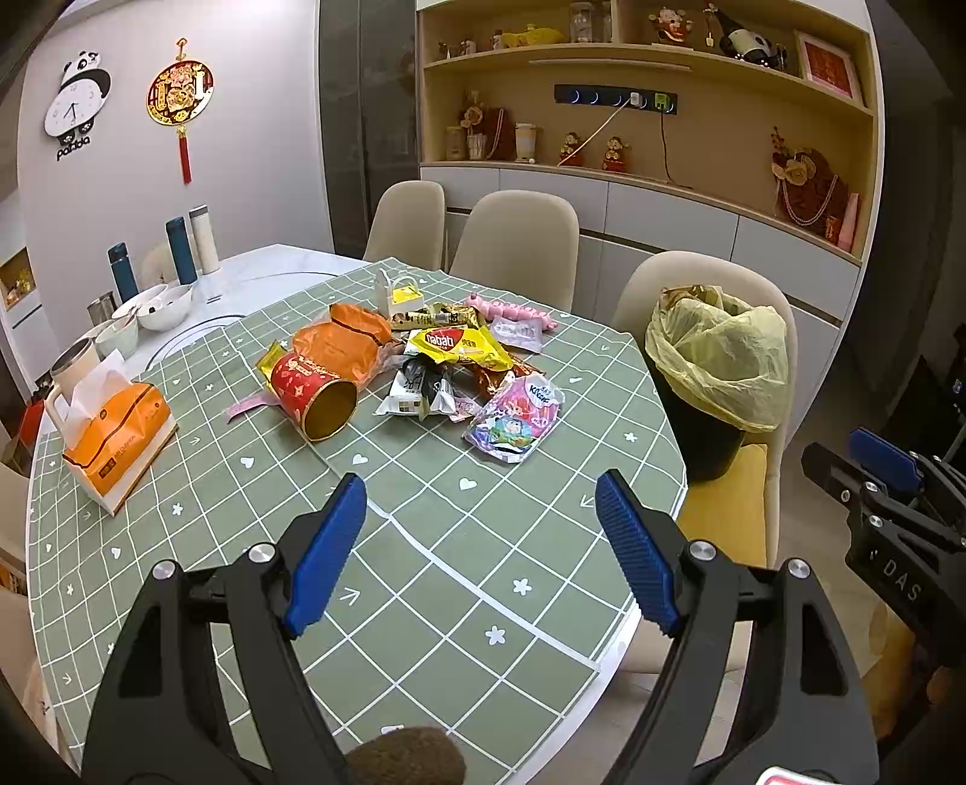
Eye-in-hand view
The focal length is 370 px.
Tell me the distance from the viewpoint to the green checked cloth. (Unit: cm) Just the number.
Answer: 25.7
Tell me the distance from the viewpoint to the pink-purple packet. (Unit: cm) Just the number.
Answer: 37.6
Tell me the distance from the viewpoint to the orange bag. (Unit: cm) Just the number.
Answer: 44.9
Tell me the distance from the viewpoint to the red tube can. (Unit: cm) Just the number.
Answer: 32.1
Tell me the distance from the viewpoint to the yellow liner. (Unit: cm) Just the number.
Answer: 40.7
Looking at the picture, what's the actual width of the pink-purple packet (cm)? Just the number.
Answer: 6.3
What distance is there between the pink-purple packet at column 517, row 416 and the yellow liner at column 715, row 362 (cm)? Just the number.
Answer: 27.3
